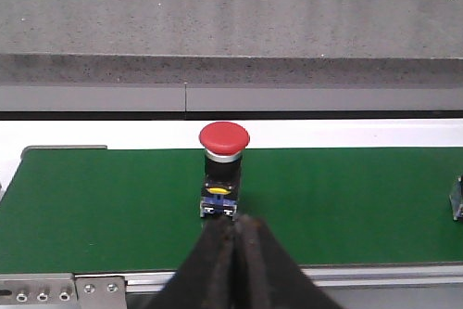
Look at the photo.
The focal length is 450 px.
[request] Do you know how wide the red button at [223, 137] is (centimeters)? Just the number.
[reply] 3.8
